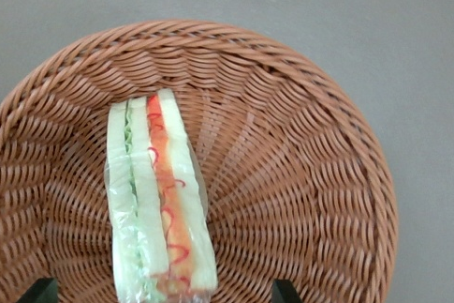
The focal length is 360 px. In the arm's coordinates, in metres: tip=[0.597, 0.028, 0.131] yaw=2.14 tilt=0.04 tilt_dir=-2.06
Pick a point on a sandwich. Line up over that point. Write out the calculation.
Sandwich: at (157, 209)
Where the gripper would land: (168, 279)
Offset right in the picture ≈ -0.007 m
Offset up in the picture ≈ 0.027 m
Picture right, in the arm's axes = (cos(yaw), sin(yaw)) = (cos(2.14), sin(2.14)) = (-0.539, 0.842)
Picture up, in the arm's axes = (-sin(yaw), cos(yaw)) = (-0.842, -0.539)
Move = offset right × picture right + offset up × picture up = -0.007 × (-0.539, 0.842) + 0.027 × (-0.842, -0.539) = (-0.019, -0.020) m
New position = tip + move = (0.597, 0.028) + (-0.019, -0.020) = (0.578, 0.008) m
Length of the move = √((-0.019)² + (-0.020)²) = 0.028 m
Lined up already (within 0.02 m)? 0.028 ≥ 0.02, so no
